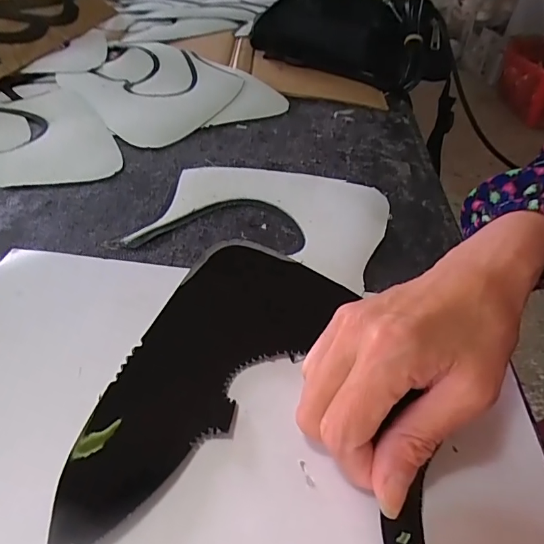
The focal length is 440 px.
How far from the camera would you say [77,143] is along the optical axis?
40.5 cm

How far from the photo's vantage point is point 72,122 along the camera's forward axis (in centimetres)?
43.0

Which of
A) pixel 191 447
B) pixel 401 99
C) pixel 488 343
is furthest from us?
pixel 401 99

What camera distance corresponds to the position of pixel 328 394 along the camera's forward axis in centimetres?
19.2

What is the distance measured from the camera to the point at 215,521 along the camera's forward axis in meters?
0.184

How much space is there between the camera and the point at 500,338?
18.6 centimetres

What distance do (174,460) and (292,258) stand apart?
0.488 ft

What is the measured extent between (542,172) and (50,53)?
57.5cm

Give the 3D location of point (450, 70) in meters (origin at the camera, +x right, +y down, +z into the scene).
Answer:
(0.251, -0.284, 0.625)

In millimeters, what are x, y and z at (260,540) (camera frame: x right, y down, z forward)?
(-5, 109, 180)

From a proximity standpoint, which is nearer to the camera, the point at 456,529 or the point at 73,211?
the point at 456,529

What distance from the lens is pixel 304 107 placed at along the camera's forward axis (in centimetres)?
50.6

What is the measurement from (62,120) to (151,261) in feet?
0.759

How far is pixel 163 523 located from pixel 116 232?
19.9 cm

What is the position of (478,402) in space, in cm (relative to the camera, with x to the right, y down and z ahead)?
(8.2, 5.2, 17.6)

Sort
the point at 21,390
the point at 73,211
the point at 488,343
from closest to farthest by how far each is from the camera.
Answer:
the point at 488,343 → the point at 21,390 → the point at 73,211

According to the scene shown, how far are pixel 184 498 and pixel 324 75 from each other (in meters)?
0.521

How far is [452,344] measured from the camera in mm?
179

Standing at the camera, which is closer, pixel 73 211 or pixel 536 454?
pixel 536 454

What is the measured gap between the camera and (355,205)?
36.0 centimetres

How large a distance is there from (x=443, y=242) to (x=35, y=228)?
299 millimetres

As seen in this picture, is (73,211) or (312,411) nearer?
(312,411)

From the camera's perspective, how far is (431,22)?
0.563 meters
